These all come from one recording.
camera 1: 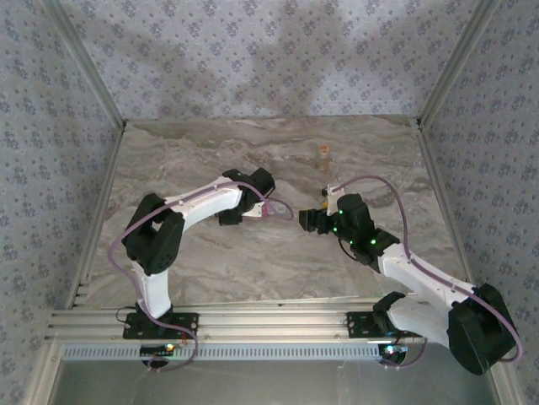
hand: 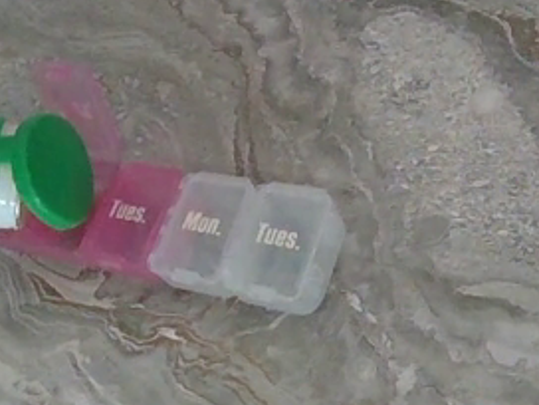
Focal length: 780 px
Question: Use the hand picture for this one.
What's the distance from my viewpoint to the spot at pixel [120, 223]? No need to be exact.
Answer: Estimated at 27 cm.

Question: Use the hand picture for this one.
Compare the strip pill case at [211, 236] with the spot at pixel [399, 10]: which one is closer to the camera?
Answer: Should be the strip pill case at [211, 236].

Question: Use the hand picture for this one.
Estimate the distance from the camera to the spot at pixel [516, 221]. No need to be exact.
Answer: 25 cm or so.

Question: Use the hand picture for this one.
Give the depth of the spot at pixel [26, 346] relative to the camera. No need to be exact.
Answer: 29 cm.

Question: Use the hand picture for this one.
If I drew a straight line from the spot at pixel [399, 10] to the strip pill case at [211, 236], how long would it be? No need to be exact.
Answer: Around 13 cm, point to point.

